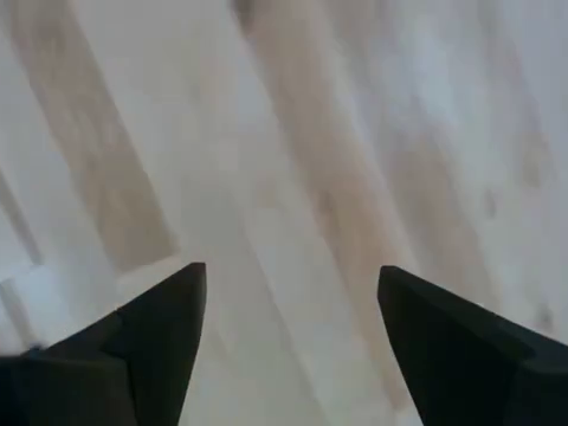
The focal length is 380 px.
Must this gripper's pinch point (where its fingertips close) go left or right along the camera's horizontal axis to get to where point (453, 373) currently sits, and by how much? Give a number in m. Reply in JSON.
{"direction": "right", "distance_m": 0.029}

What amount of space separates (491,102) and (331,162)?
92 mm

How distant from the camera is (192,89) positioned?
8.79 inches

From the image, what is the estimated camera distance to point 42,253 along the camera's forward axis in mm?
242

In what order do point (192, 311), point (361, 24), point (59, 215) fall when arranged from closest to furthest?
1. point (192, 311)
2. point (361, 24)
3. point (59, 215)

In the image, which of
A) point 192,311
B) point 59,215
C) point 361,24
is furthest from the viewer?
point 59,215

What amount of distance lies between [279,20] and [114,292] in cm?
19.5

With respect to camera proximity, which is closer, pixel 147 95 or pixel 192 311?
pixel 192 311

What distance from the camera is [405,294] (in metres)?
0.092

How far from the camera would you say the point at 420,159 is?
224 millimetres

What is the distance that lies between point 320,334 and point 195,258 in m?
0.091

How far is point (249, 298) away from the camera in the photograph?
0.788ft

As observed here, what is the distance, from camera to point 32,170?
0.234 m

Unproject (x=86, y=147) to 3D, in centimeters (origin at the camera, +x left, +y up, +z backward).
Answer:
(12.2, 4.1, -23.0)

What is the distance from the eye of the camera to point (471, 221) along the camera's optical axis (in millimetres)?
228

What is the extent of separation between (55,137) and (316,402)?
9.31 inches

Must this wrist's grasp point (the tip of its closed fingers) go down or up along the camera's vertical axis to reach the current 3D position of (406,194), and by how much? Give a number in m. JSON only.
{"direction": "up", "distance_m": 0.030}

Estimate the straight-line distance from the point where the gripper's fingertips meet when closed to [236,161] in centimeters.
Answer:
13.2

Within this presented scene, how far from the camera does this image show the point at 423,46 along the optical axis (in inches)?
8.46

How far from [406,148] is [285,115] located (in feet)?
0.233

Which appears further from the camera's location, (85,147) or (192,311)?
(85,147)

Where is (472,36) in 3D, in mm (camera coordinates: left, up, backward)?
(-101, 95, -213)

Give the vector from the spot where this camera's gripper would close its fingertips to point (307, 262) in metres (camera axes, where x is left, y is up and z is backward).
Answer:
(-0.011, -0.011, -0.126)

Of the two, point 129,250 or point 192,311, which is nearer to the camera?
point 192,311

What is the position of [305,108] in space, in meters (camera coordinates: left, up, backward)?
(-0.012, 0.060, -0.222)

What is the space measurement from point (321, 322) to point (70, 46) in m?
0.227

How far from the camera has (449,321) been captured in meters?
0.076
